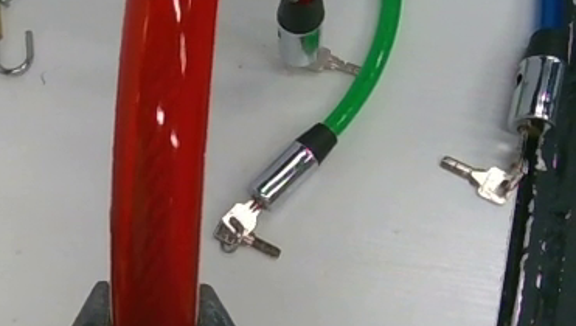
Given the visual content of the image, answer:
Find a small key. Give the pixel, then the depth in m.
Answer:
[333, 64], 0.435 m

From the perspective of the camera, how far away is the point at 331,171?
410mm

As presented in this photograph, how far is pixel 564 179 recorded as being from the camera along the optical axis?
0.399 meters

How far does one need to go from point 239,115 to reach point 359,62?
8.1cm

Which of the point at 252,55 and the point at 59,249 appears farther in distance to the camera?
the point at 252,55

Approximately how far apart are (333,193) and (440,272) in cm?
7.4

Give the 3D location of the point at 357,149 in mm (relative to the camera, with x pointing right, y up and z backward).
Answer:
(39, 7, -414)

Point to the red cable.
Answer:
[166,148]

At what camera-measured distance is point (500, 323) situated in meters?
0.373

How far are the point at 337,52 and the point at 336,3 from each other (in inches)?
1.38

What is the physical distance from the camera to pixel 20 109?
0.441 meters

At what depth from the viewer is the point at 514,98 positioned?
0.404 m

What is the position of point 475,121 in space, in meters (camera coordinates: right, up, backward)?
(0.106, 0.023, -0.417)

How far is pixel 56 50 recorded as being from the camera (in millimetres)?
457

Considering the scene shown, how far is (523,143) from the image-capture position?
40.6 cm

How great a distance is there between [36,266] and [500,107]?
29.4 centimetres

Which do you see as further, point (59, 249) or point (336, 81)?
point (336, 81)

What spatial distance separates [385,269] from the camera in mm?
387

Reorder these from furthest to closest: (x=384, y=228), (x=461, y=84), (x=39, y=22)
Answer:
1. (x=39, y=22)
2. (x=461, y=84)
3. (x=384, y=228)
